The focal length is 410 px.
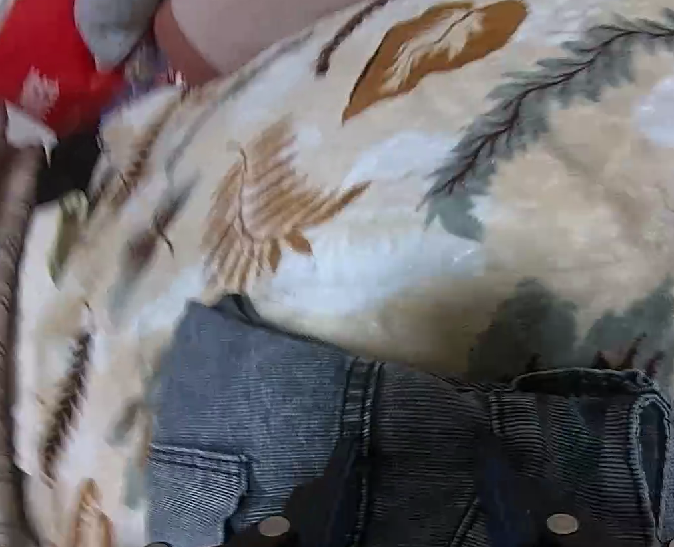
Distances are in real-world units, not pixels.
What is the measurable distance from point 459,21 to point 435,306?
0.238 m

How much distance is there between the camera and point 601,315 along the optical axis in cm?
12.9

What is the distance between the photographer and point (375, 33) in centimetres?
32.3

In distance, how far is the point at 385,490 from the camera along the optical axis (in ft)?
0.357

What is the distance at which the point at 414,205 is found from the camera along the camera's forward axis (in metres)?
0.202

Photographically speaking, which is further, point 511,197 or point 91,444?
point 91,444

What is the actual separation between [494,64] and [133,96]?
0.641m

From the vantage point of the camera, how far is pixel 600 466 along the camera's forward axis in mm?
84

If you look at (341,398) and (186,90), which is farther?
(186,90)

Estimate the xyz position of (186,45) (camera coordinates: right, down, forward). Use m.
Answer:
(-0.243, -0.352, 0.531)

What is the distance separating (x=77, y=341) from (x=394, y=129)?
1.364 feet

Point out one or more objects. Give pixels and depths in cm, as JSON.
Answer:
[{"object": "pants", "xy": [409, 470], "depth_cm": 10.9}]

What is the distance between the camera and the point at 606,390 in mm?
100

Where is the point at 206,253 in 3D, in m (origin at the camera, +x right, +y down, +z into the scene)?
(-0.102, -0.018, 0.311)

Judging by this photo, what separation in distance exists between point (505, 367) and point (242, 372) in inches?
4.11

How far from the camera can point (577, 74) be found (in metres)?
0.175

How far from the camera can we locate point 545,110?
7.06 inches

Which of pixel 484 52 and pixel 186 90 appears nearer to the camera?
pixel 484 52
